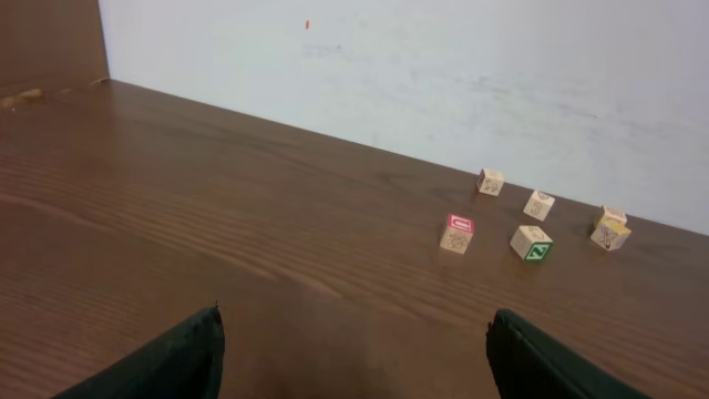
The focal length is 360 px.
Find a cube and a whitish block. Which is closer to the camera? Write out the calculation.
Cube: at (530, 243), depth ≈ 42.0 cm
Whitish block: at (540, 203), depth ≈ 50.8 cm
Depths: 42.0 < 50.8
Closer to the camera: cube
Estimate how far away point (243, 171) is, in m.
0.478
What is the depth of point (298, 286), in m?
0.329
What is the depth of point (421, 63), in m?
0.541
